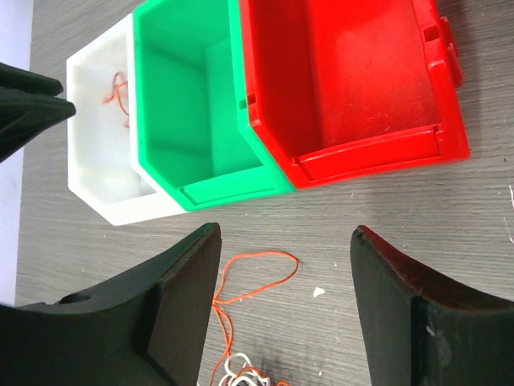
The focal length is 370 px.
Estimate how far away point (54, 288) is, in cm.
53.6
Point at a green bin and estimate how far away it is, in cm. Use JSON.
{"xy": [204, 156], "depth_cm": 35.0}
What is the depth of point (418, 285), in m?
0.08
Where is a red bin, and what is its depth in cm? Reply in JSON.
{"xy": [353, 69], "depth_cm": 28.3}
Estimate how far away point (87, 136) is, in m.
0.38
